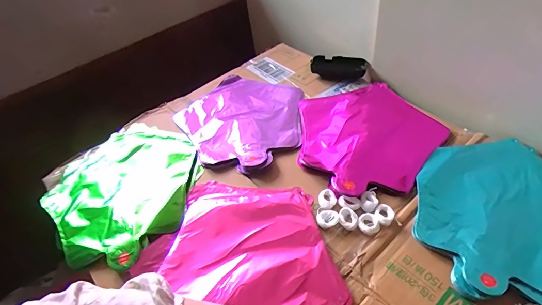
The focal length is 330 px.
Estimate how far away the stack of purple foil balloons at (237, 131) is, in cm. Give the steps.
Edge pixels: (172, 119), (300, 119)
True span ≈ 23.0 cm
Apparent span = 300 - 172 = 128 px
Depth = focal length * true span / apparent span = 330 * 23.0 / 128 = 59.3 cm
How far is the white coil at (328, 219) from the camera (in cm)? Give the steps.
Edge pixels: (315, 218), (339, 218)
True span ≈ 3.2 cm
Apparent span = 339 - 315 = 24 px
Depth = focal length * true span / apparent span = 330 * 3.2 / 24 = 44.0 cm
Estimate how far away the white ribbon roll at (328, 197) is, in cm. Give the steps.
Edge pixels: (327, 188), (327, 209)
True span ≈ 3.0 cm
Apparent span = 209 - 188 = 21 px
Depth = focal length * true span / apparent span = 330 * 3.0 / 21 = 47.1 cm
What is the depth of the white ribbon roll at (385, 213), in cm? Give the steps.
Edge pixels: (378, 204), (390, 224)
True span ≈ 3.1 cm
Apparent span = sqrt((390 - 378)^2 + (224 - 204)^2) = 23 px
Depth = focal length * true span / apparent span = 330 * 3.1 / 23 = 44.5 cm
